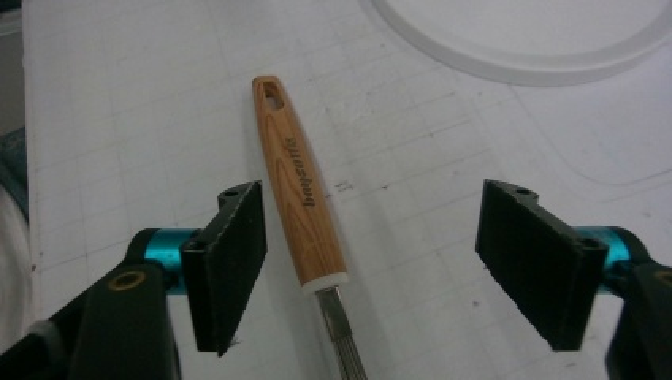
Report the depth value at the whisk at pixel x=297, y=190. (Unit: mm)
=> approx. 154 millimetres
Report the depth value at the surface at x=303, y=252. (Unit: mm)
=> approx. 141 millimetres
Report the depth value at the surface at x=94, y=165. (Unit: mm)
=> approx. 189 millimetres
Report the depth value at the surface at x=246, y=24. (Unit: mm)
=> approx. 220 millimetres
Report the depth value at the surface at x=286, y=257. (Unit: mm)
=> approx. 167 millimetres
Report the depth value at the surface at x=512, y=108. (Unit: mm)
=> approx. 191 millimetres
